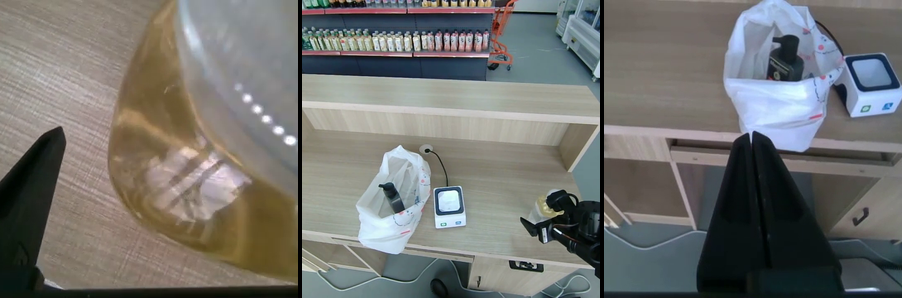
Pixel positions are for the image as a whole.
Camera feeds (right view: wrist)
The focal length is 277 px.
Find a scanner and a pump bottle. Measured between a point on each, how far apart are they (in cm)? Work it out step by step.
Scanner: at (870, 83), depth ≈ 51.5 cm
Pump bottle: at (785, 60), depth ≈ 48.6 cm
Offset in the image plane ≈ 17.1 cm
Depth offset = 51.5 − 48.6 = 2.9 cm
Total distance = √(offset in the image plane² + depth offset²) = √(17.1² + 2.9²) = 17.3 cm
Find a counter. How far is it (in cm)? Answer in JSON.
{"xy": [625, 74], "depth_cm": 61.2}
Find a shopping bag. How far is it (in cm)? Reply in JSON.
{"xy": [778, 91], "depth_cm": 44.2}
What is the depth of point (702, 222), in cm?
114.6
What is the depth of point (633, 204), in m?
1.060
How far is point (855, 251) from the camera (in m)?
1.064
